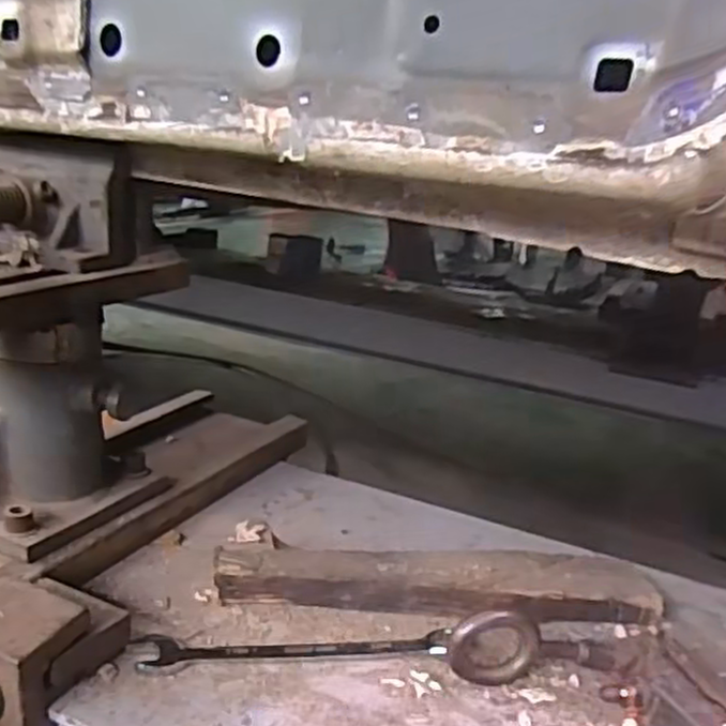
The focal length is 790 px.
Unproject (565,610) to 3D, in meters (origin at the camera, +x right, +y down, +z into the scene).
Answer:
(0.170, 0.217, 0.672)

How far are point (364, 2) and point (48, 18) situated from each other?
0.712 ft

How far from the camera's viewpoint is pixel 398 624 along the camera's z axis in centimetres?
63.4

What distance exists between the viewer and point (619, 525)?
7.880ft

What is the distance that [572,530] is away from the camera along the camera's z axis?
2.324 m

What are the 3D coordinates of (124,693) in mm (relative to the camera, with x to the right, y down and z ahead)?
(-165, 229, 495)

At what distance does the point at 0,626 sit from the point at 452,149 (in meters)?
0.396

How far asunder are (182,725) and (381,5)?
43.4 cm

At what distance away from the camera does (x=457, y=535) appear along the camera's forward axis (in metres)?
0.815

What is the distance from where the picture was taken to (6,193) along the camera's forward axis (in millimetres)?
589

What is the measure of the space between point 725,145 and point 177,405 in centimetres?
74.4

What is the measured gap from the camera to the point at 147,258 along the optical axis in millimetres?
653

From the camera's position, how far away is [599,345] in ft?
7.067

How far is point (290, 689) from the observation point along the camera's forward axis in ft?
1.737

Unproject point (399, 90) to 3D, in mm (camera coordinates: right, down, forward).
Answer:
(14, -136, 469)

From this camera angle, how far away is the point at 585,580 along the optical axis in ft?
2.284
